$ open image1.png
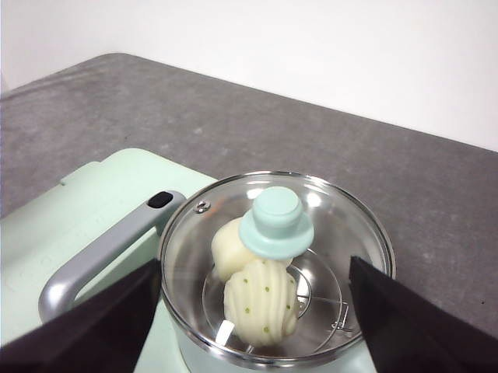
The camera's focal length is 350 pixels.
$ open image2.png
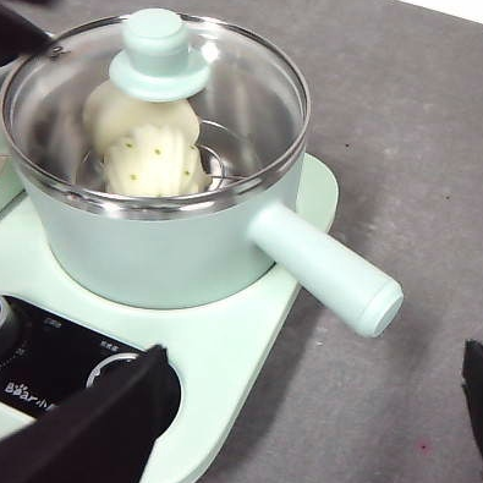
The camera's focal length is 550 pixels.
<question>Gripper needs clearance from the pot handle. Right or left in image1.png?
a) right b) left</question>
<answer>a</answer>
